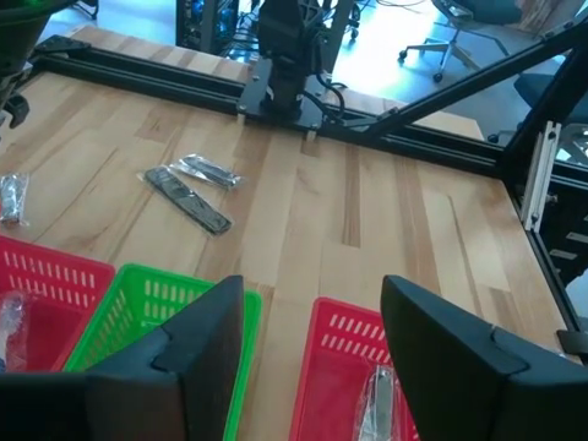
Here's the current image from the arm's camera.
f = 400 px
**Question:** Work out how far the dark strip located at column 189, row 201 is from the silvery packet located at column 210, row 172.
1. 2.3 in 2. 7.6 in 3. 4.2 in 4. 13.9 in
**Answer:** 1

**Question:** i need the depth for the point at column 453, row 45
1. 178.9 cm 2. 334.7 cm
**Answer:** 2

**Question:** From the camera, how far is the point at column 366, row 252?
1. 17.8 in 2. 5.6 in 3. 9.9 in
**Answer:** 1

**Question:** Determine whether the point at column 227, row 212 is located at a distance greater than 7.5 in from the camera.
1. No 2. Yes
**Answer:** 2

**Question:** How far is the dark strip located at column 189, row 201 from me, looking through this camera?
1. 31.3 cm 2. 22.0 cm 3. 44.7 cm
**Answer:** 3

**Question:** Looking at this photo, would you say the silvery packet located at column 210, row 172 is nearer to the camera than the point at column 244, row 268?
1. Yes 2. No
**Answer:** 2

